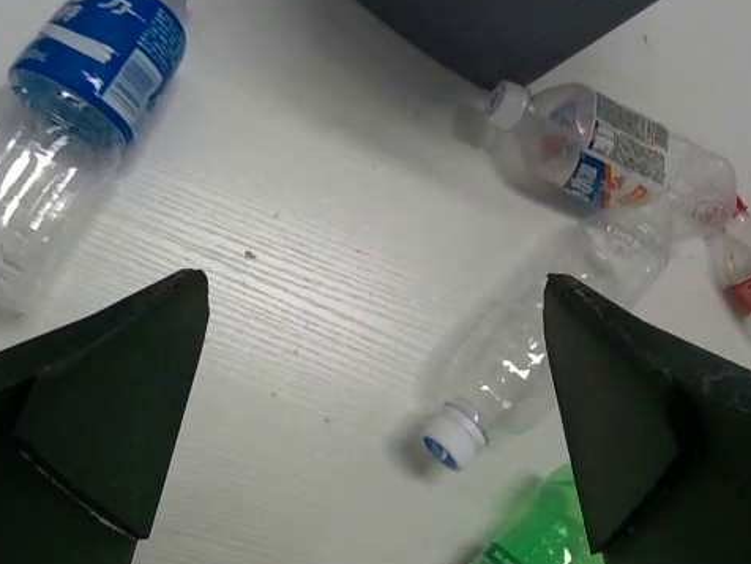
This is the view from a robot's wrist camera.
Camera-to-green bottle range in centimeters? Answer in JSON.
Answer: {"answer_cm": 33}
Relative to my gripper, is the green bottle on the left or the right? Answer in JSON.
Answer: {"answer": "right"}
